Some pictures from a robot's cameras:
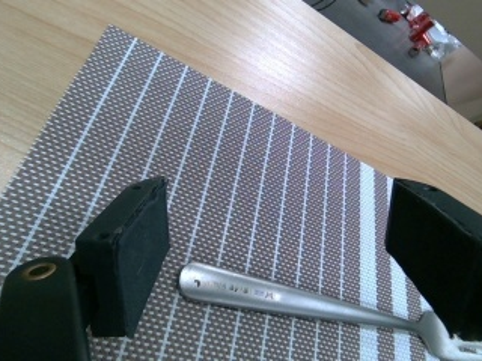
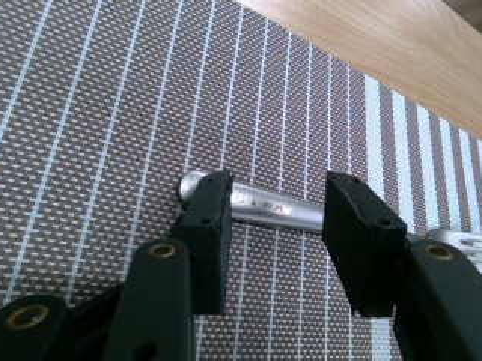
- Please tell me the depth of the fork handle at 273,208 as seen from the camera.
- Estimated at 119 millimetres.
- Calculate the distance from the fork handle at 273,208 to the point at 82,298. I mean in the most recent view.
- That's roughly 66 millimetres.
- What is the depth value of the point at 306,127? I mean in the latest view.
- Close to 144 millimetres.
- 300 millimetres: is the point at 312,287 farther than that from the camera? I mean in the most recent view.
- no
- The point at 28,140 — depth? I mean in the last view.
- 91 millimetres, roughly.
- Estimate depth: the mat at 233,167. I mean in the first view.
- Approximately 151 millimetres.
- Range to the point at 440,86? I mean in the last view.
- Approximately 216 millimetres.
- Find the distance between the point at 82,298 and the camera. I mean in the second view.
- It's 88 millimetres away.
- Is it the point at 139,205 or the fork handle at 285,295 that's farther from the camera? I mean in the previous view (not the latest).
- Probably the fork handle at 285,295.
